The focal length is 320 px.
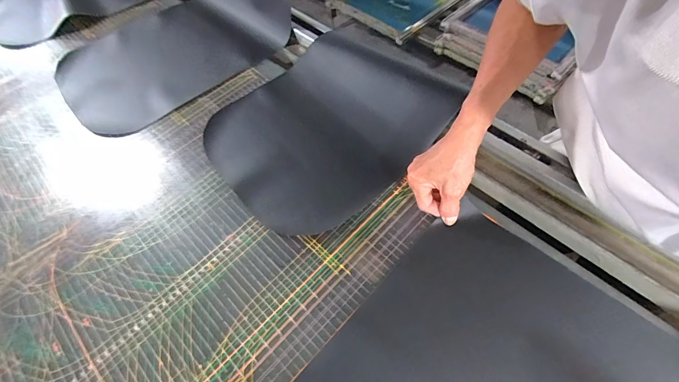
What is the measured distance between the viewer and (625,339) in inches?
13.76

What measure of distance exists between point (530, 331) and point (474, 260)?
10.0 centimetres

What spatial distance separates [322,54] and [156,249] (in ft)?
1.416

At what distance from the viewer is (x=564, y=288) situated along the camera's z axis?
0.388 meters

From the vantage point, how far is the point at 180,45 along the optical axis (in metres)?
0.689

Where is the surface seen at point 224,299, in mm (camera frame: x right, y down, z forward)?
(-149, 141, 418)

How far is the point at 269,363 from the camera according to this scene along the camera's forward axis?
37.5 centimetres

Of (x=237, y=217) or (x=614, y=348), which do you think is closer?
(x=614, y=348)

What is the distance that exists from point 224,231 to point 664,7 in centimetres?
48.2

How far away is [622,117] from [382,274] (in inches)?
11.48

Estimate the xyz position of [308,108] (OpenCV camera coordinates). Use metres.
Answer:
(-0.056, -0.148, 0.580)

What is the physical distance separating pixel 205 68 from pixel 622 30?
661 mm

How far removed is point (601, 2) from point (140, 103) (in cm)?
68.4

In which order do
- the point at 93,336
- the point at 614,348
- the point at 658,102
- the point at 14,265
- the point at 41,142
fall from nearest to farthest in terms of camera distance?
the point at 658,102, the point at 614,348, the point at 93,336, the point at 14,265, the point at 41,142

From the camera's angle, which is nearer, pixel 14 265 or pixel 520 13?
pixel 520 13

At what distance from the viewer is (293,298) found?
412 mm

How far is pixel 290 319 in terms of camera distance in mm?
398

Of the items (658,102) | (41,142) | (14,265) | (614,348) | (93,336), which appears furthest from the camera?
(41,142)

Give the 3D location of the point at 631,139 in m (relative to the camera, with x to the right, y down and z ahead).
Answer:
(0.220, -0.039, 0.236)

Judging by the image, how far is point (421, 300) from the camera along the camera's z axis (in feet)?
1.329

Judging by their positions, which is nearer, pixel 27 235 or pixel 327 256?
pixel 327 256

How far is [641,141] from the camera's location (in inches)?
9.01

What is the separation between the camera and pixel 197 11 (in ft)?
2.383
